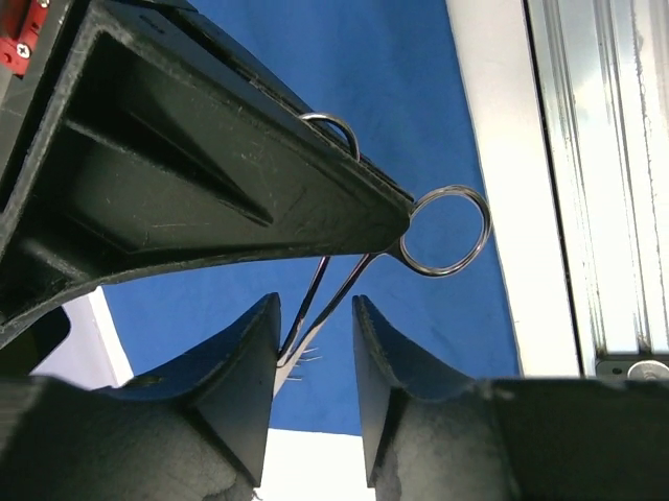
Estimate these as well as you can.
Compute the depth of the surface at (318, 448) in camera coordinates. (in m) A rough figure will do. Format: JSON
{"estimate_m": 0.50}

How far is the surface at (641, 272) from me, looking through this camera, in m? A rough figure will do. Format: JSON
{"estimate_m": 0.31}

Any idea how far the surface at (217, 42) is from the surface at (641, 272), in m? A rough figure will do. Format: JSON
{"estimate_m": 0.34}

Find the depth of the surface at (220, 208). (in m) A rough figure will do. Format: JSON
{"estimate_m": 0.10}

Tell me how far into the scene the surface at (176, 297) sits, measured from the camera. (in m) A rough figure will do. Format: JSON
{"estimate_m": 0.56}

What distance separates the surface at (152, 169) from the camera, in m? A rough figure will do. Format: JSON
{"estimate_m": 0.10}

